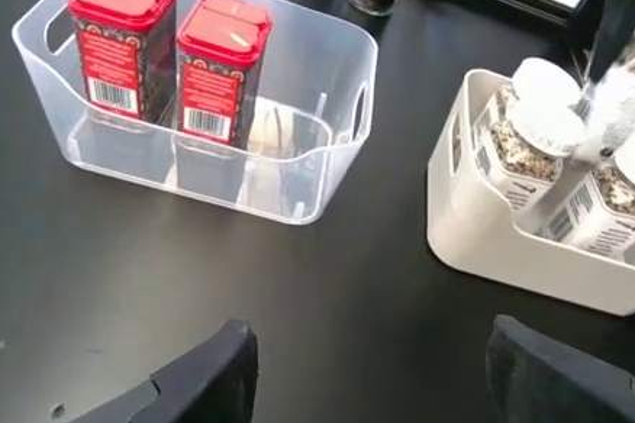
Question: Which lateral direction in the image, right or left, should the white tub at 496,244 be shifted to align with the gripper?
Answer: left

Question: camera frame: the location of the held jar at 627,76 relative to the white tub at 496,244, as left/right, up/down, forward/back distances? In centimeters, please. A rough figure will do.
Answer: right: 9 cm, up: 11 cm, forward: 1 cm

